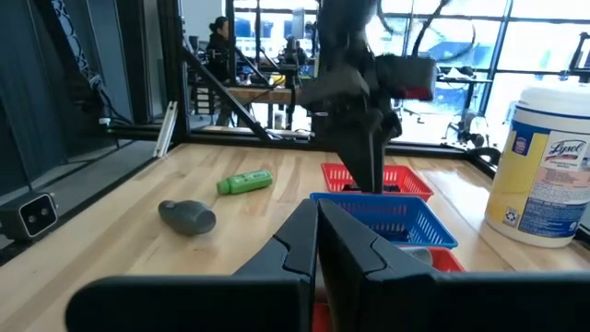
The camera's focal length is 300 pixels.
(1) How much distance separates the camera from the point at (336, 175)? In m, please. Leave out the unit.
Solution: 0.514
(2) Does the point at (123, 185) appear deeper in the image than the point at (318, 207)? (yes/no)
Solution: yes
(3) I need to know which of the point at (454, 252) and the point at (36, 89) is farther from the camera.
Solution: point at (36, 89)
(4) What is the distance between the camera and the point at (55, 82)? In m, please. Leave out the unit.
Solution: 2.410
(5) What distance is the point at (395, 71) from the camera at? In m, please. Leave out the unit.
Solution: 0.294
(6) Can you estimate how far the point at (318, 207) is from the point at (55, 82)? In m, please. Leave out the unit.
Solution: 3.092
